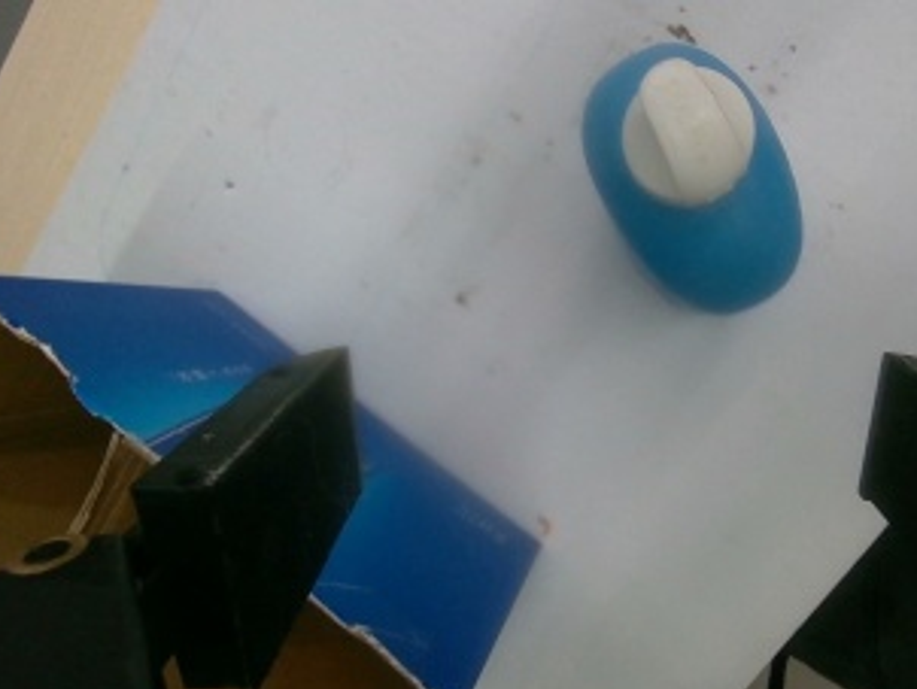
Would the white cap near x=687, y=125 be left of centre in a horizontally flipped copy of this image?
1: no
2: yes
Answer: 2: yes
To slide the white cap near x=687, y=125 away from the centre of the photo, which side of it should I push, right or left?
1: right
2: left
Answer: 2: left
